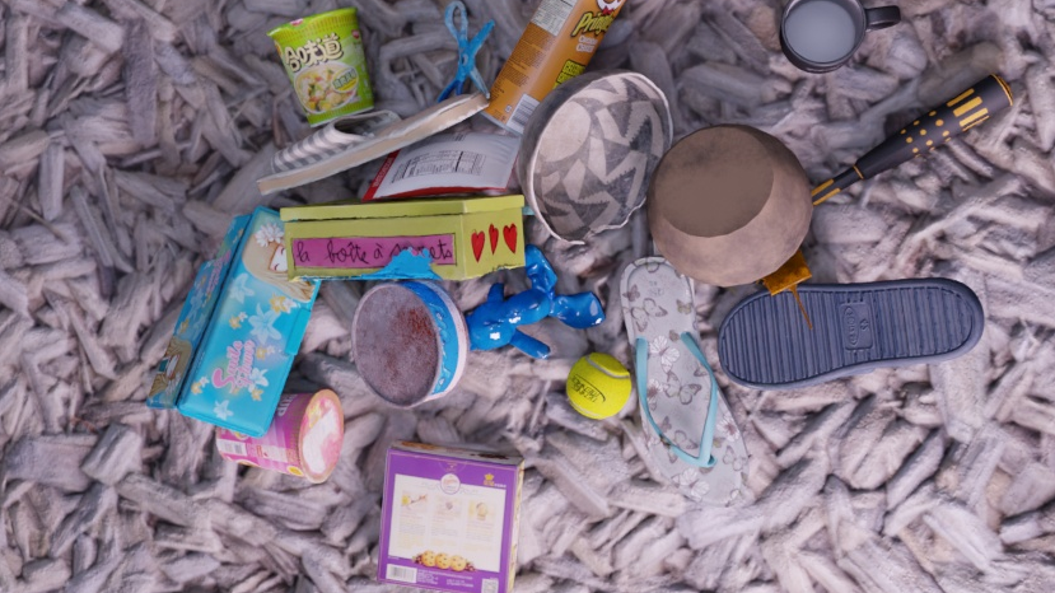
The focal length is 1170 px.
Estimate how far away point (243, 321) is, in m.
1.181
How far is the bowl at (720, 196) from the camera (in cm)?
112.6
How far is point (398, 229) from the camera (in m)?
1.124
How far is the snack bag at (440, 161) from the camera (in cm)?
118.3
